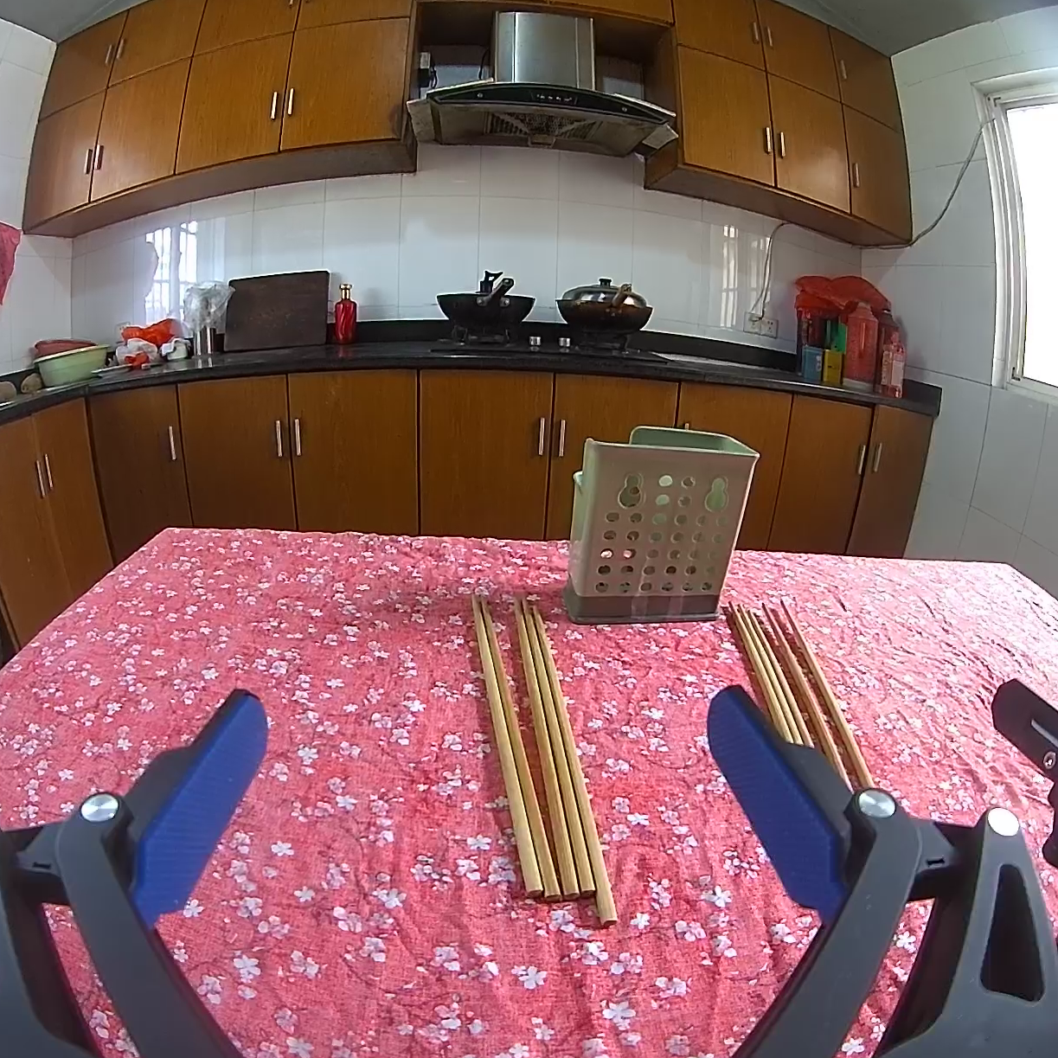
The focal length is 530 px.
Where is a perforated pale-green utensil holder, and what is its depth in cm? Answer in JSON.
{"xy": [656, 536], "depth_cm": 38.5}
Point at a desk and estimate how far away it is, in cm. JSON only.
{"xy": [318, 675], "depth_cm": 33.3}
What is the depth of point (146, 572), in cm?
44.6
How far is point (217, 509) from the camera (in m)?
1.533
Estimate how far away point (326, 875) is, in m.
0.196
